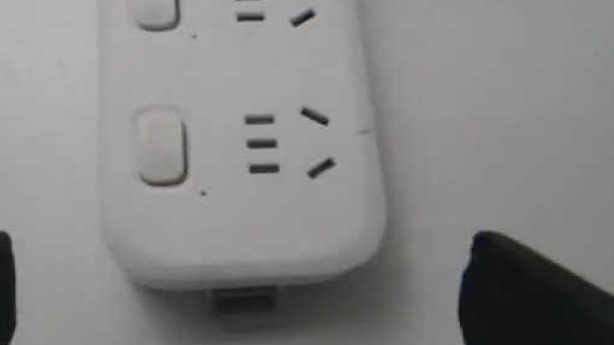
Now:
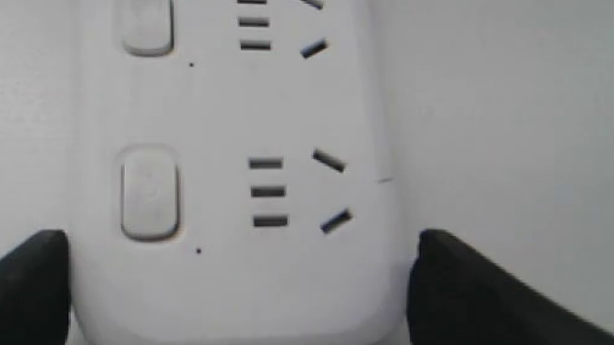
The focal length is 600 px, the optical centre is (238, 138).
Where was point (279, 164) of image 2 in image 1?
[271, 120]
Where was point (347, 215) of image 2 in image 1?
[331, 163]
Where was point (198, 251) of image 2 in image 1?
[203, 193]
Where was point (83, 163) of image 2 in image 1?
[98, 122]
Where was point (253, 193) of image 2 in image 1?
[249, 145]
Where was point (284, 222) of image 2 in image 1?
[276, 169]
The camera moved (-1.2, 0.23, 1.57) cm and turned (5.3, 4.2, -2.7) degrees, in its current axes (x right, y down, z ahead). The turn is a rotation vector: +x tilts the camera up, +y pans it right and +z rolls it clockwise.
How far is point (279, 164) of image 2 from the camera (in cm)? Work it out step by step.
Same point in image 1: (271, 120)
Lens distortion: small
Without the rotation = (271, 120) rotated by (-5.3, -4.2, 2.7) degrees = (226, 176)
Disparity in x = 226 − 279 = -53 px
Pixels from centre = 226 − 238 = -12 px
Depth = (focal length × move right − pixels from centre × move ahead) / disparity = (600 × (-1.2) − (-12) × 1.57) / (-53) = (-720 − (-18.84)) / (-53) = -701.16 / (-53) = 13.2 cm
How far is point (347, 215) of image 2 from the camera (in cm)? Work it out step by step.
Same point in image 1: (331, 163)
Lens distortion: small
Without the rotation = (331, 163) rotated by (-5.3, -4.2, 2.7) degrees = (284, 222)
Disparity in x = 284 − 347 = -63 px
Pixels from centre = 284 − 238 = 46 px
Depth = (focal length × move right − pixels from centre × move ahead) / disparity = (600 × (-1.2) − 46 × 1.57) / (-63) = (-720 − 72.22) / (-63) = -792.22 / (-63) = 12.6 cm
